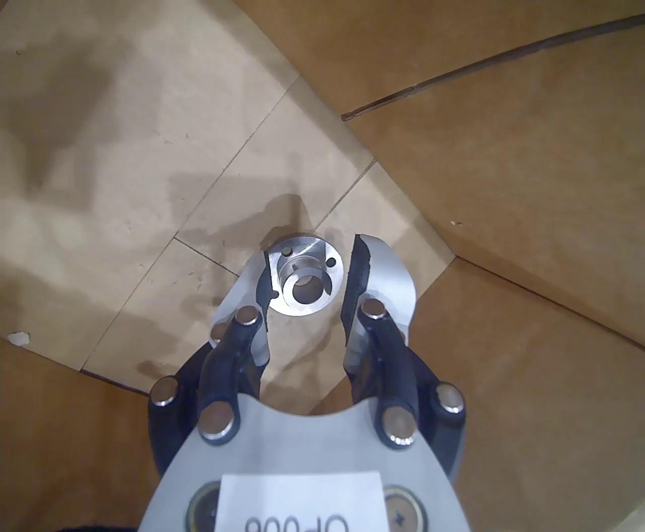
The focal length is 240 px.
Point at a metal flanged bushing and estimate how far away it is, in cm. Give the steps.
Pixel: (305, 265)
Edges: (305, 235), (307, 314)
Size in the image = √((307 - 305)² + (314 - 235)²) = 79 px
Physical size ≈ 5.3 cm
Distance from the camera = focal length × physical size / size in the image = 240 × 5.3 / 79 = 16.1 cm
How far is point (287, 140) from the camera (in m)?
0.133
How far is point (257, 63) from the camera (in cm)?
11.6
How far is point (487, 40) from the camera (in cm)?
4.8
